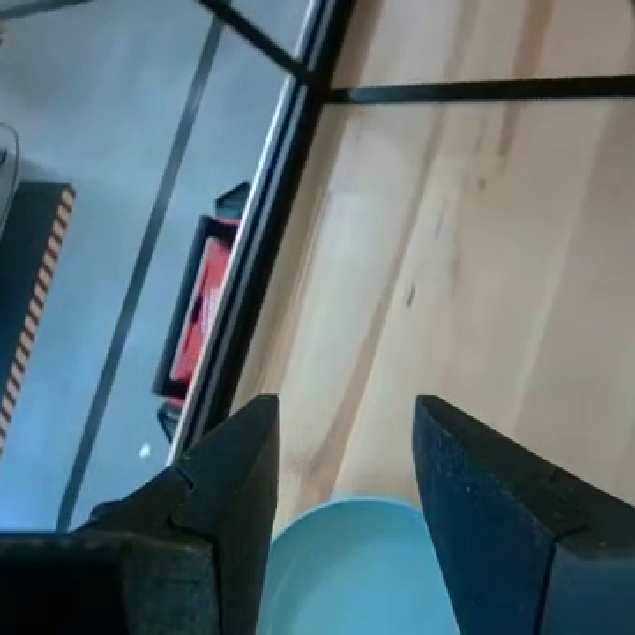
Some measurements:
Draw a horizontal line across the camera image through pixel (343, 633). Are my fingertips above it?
Yes.
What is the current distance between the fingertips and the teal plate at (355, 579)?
Looks like 23.7 cm.
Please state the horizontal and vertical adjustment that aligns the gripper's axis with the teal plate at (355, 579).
Shift 1.9 cm right and 18.4 cm down.
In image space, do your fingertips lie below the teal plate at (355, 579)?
No.
